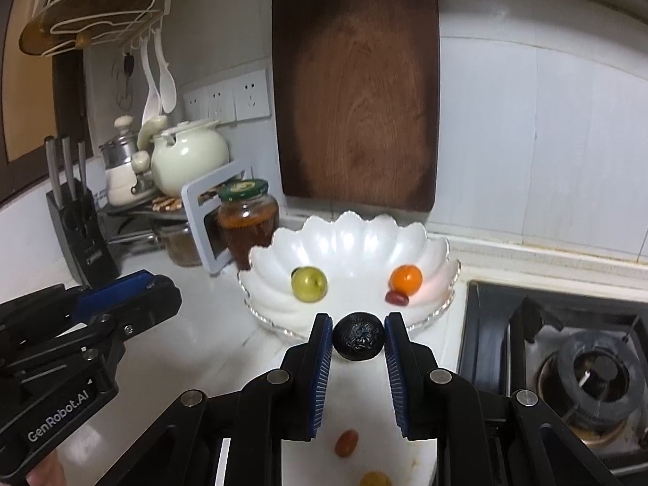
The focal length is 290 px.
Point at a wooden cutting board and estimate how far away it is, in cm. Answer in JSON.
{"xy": [354, 49], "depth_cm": 34.9}
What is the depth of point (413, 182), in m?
0.41
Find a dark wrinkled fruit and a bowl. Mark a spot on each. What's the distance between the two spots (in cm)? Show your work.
Dark wrinkled fruit: pixel (357, 334), depth ≈ 11.5 cm
Bowl: pixel (357, 253), depth ≈ 47.7 cm
Difference in the image plane ≈ 2.0 cm
Depth difference = 47.7 - 11.5 = 36.2 cm
Total distance = √(difference in the image plane² + depth difference²) = √(2.0² + 36.2²) = 36.3 cm
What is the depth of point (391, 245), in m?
0.47
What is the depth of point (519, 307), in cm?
29.7
